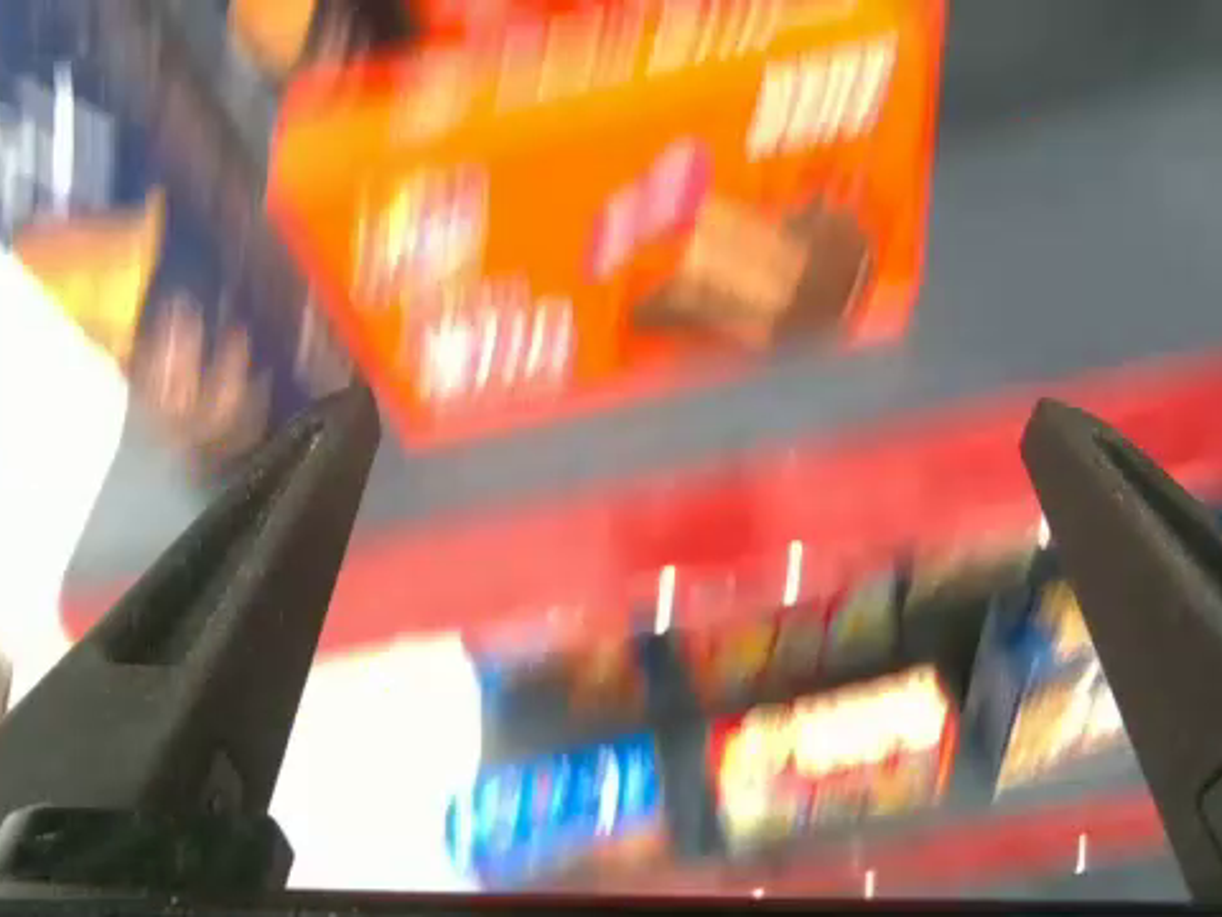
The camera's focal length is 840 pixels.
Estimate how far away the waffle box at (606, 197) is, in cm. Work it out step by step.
True span ≈ 17.0 cm
Opposite edges: (310, 267), (930, 122)
Span in the image = √((930 - 310)² + (267 - 122)²) = 637 px
Depth = focal length · true span / span in the image = 840 · 17.0 / 637 = 22.4 cm
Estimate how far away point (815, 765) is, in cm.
51.1
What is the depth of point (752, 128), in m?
0.214
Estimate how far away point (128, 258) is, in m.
0.215
